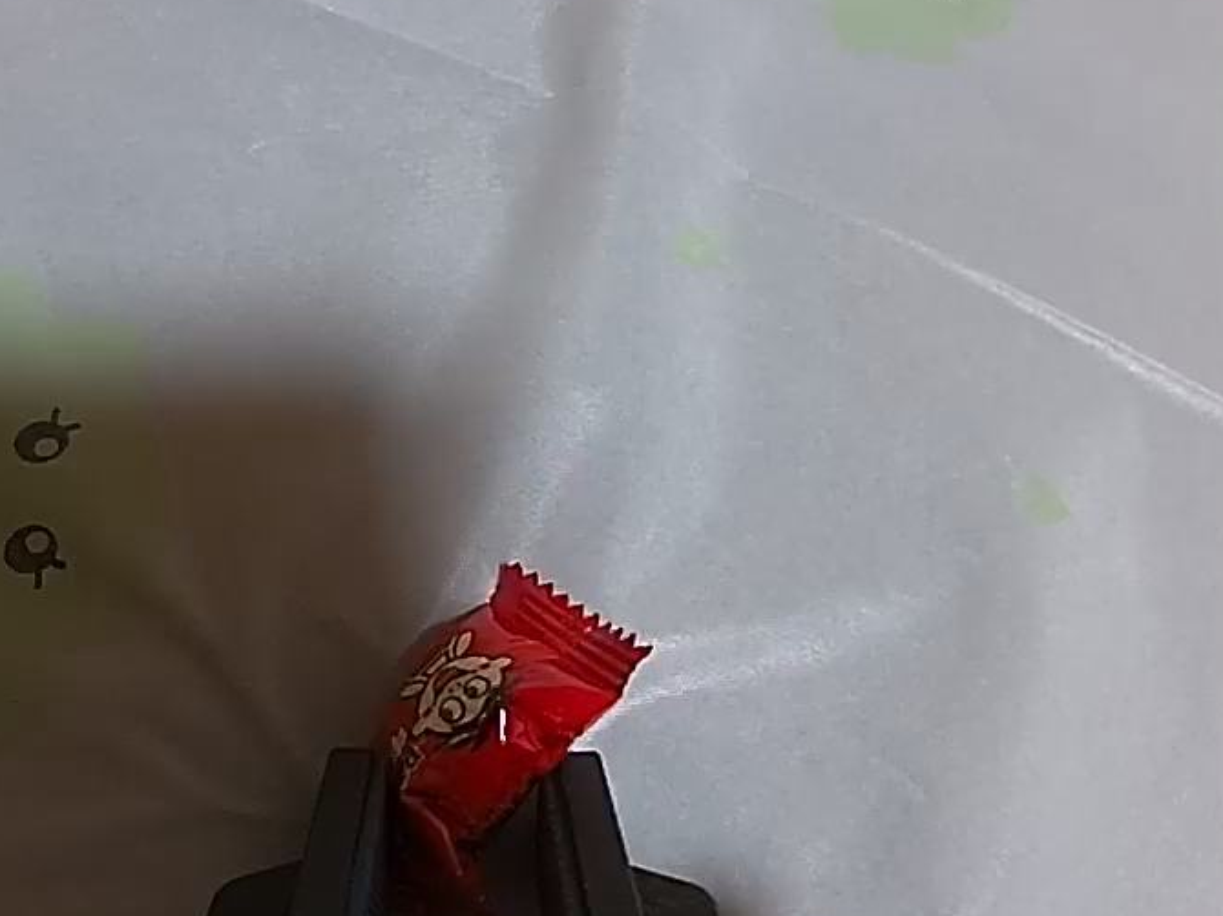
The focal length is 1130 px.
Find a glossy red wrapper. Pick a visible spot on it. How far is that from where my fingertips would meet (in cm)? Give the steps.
Where the fingertips would meet: pixel (468, 797), depth ≈ 12.9 cm
Glossy red wrapper: pixel (521, 676), depth ≈ 11.5 cm
Ahead = object depth − fingertip depth = 11.5 − 12.9 = -1.4 cm
Right of the fingertips ≈ 0.5 cm
Down from the fingertips ≈ -1.7 cm
Straight-line distance = √(ahead² + right² + down²) = √((-1.4)² + 0.5² + (-1.7)²) = 2.3 cm
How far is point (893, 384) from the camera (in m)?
0.15
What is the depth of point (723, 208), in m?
0.16
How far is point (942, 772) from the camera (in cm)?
12.5
